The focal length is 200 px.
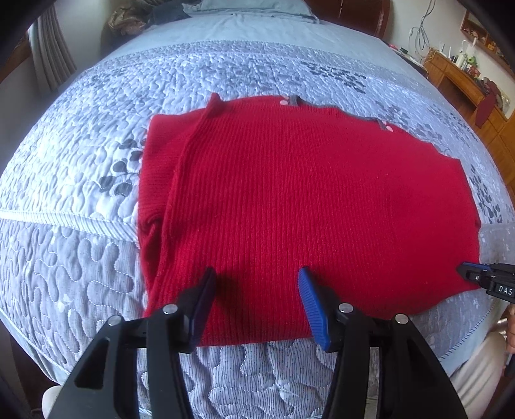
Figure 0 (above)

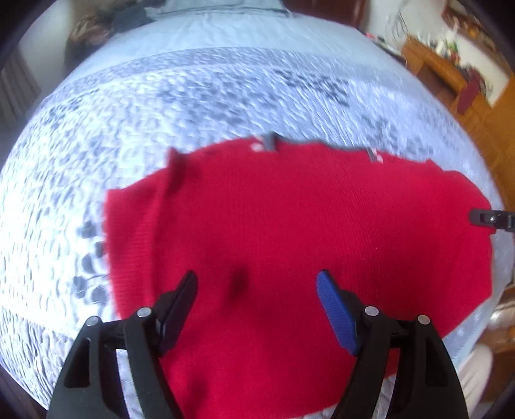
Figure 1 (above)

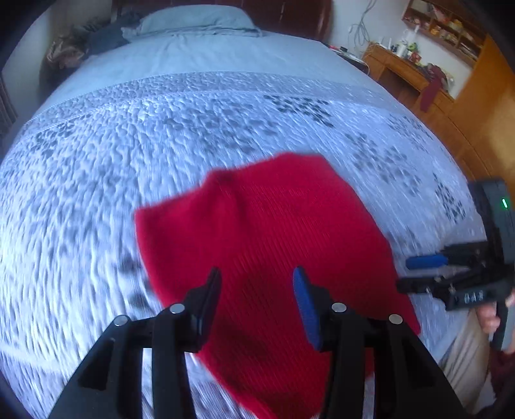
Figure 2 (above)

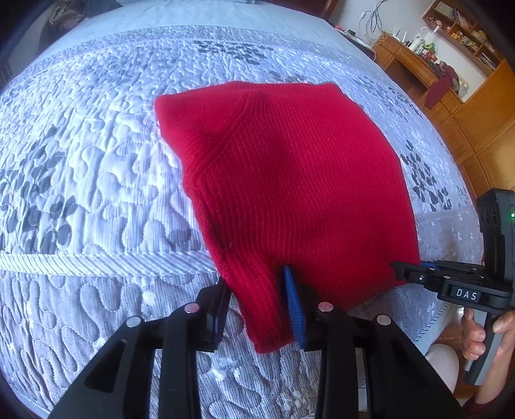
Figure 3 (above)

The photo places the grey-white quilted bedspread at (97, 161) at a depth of 13.5 cm.
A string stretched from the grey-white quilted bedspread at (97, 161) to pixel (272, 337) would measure 20.5 cm.
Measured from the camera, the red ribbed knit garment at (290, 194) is 13.3 cm away.
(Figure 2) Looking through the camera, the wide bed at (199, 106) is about 34.7 cm away.
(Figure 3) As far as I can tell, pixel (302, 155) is 14.9 cm from the camera.
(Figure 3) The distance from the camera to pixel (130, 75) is 20.5 cm.
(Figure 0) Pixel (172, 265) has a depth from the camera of 12.3 cm.
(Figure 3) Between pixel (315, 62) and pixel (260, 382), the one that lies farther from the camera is pixel (315, 62).
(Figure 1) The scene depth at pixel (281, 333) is 13.4 cm.
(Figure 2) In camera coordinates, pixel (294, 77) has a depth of 53.0 cm.
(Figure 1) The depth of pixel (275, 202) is 19.0 cm.
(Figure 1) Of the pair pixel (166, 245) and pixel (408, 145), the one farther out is pixel (408, 145).
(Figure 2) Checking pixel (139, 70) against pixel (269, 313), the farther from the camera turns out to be pixel (139, 70).
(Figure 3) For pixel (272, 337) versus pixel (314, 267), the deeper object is pixel (314, 267).
